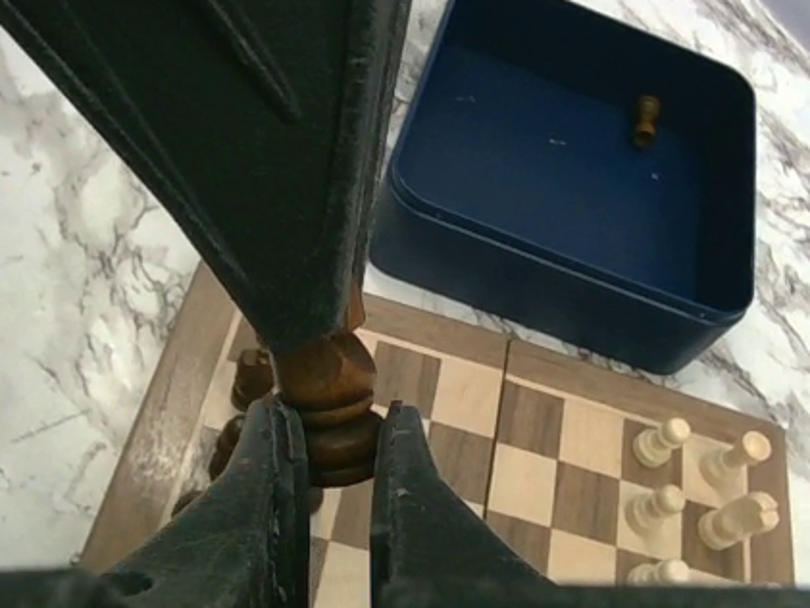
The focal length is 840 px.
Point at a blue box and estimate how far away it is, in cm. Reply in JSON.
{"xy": [582, 233], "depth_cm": 46.4}
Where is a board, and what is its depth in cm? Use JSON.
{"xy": [535, 416], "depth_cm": 36.8}
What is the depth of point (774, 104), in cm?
57.2
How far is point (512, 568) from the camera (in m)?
0.079
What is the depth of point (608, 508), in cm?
35.5
